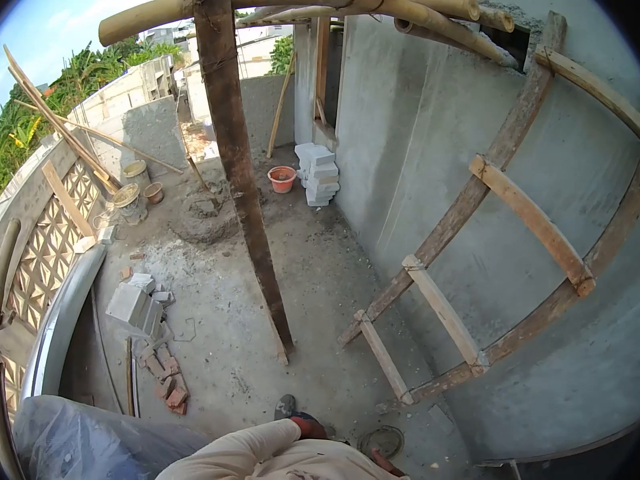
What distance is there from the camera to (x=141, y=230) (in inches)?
86.98

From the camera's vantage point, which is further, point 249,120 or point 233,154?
point 249,120

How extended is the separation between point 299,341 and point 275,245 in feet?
2.778

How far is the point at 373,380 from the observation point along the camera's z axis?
1.387m

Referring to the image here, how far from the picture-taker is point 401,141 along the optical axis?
128.5cm

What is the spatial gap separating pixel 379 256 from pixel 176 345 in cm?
166.3

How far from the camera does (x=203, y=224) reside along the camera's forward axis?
6.852ft

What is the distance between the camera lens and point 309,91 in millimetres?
2382

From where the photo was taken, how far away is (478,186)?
65.3 centimetres

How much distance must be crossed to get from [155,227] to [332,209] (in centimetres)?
187.9

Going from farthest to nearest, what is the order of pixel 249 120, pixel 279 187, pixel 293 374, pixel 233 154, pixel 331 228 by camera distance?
pixel 249 120, pixel 279 187, pixel 331 228, pixel 293 374, pixel 233 154

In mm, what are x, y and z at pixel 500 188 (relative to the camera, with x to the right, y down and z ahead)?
(518, -151, 552)

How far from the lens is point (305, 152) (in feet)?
7.402

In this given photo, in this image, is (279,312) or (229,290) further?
(229,290)

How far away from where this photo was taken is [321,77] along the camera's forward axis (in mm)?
2074

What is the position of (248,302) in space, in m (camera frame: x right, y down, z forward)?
(-0.524, 0.457, 1.717)

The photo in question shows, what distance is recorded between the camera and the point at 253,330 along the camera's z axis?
158.5 centimetres

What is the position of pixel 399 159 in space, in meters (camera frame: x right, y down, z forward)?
(0.469, -0.473, 1.336)

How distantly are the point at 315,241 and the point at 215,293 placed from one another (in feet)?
3.123

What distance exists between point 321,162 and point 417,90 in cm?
121.7

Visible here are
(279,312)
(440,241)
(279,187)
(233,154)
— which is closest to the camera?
(233,154)

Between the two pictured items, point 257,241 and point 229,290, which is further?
point 229,290

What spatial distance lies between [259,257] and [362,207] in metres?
1.445
